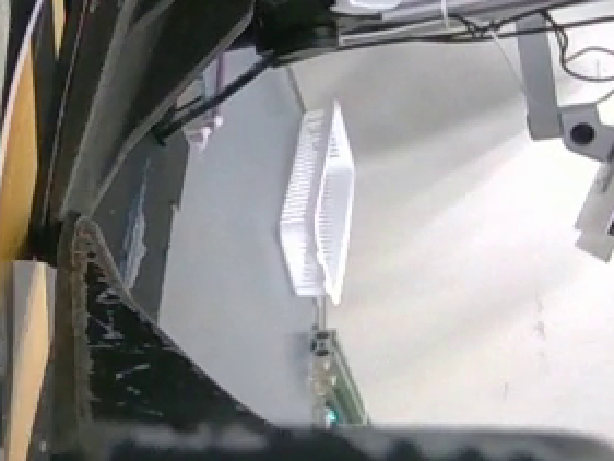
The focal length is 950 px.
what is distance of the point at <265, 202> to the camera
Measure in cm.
That's 92.4 centimetres.
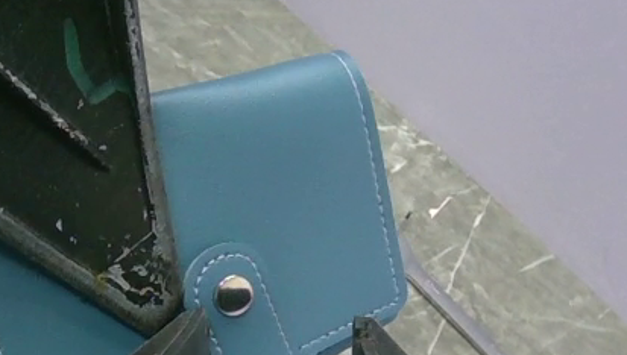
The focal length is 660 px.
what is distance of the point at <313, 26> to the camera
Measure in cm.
That's 76.3 centimetres.
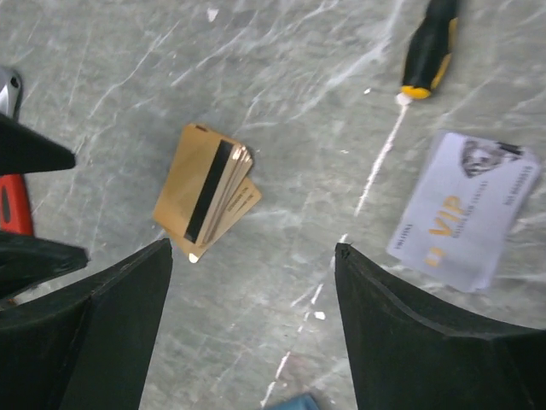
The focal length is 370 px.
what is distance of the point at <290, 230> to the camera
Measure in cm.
That's 27.9 centimetres.
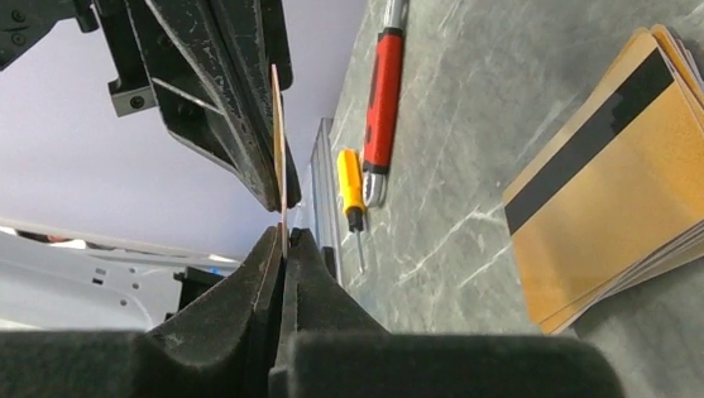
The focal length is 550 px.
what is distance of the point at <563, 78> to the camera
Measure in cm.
That's 21.1 centimetres.
